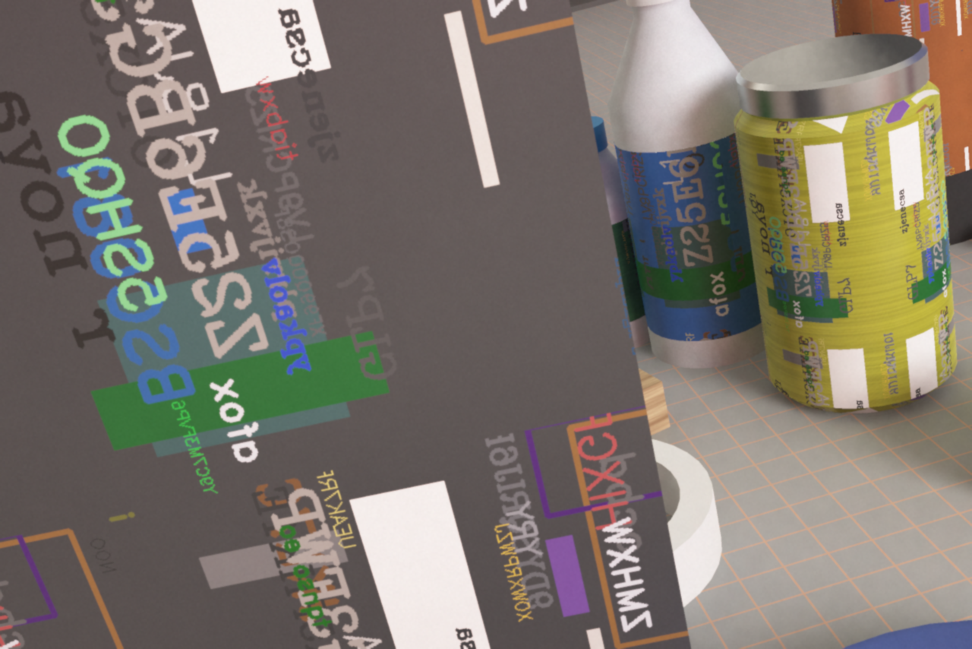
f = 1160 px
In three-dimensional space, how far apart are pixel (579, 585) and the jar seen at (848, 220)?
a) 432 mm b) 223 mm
b)
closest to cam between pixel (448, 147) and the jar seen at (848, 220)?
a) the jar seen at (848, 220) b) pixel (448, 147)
b)
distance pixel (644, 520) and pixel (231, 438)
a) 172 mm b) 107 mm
b)
